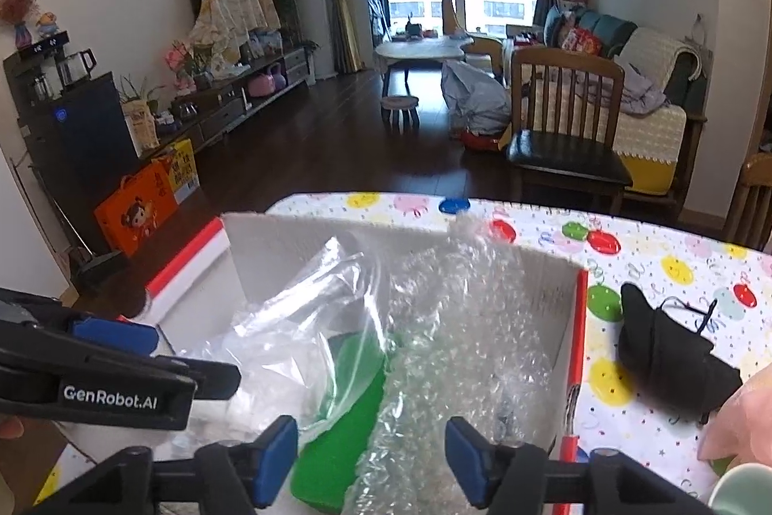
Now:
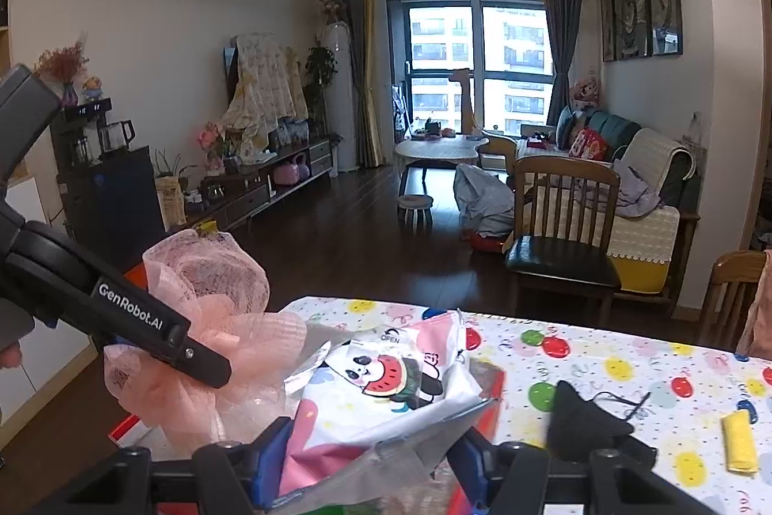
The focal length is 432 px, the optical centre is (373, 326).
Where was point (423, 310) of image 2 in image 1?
[439, 201]
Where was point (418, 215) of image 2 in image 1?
[403, 116]
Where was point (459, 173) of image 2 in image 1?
[446, 69]
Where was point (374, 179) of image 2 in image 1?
[354, 84]
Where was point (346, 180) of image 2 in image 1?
[325, 86]
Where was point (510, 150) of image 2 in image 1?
[496, 49]
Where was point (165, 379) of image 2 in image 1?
moved
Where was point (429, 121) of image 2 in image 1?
[409, 23]
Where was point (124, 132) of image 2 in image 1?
[84, 62]
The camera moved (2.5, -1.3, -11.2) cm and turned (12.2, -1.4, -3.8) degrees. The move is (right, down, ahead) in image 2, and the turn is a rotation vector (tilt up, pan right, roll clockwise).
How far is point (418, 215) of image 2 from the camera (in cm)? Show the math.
Match in image 1: (403, 116)
Lens distortion: too large to triangulate
Depth ≈ 313.8 cm
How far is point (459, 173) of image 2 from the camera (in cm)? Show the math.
Match in image 1: (446, 69)
Lens distortion: too large to triangulate
Depth ≈ 239.3 cm
